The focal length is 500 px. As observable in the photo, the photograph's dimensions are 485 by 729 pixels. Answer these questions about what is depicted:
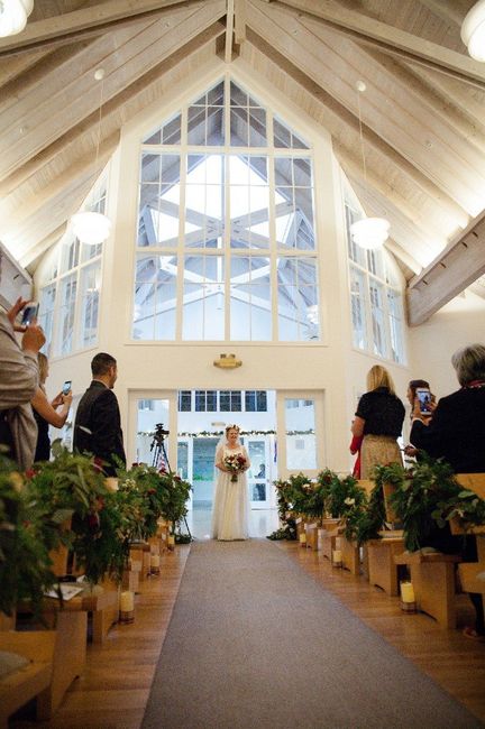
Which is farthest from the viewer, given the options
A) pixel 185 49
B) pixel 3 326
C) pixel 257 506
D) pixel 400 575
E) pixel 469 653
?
pixel 257 506

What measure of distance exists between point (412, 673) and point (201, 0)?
21.4ft

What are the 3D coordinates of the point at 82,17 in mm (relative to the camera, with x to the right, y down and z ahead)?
(-1622, -3523, 5090)

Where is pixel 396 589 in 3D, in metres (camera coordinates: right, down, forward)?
(0.93, 1.36, 3.02)

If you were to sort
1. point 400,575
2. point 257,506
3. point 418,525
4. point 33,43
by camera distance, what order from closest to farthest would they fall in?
point 418,525
point 400,575
point 33,43
point 257,506

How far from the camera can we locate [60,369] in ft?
28.3

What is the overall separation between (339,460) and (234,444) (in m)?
1.86

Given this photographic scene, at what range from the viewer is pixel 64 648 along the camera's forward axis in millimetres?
1633

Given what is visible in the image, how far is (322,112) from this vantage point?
8.84m

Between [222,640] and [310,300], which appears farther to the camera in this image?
[310,300]

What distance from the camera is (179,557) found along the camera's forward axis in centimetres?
495

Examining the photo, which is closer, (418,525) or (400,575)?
(418,525)

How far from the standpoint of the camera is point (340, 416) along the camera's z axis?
26.3 ft

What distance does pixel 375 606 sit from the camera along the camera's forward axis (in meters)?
2.78

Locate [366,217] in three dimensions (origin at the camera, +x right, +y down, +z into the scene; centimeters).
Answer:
(239, -284, 966)

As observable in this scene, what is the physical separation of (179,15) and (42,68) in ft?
7.39

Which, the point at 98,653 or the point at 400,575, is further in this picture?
the point at 400,575

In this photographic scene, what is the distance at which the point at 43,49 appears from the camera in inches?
200

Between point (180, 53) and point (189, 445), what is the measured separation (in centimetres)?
994

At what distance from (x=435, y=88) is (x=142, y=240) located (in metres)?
4.99

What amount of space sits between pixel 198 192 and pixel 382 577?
7.53m

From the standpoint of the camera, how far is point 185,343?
26.8 feet

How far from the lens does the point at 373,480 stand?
2.91 metres
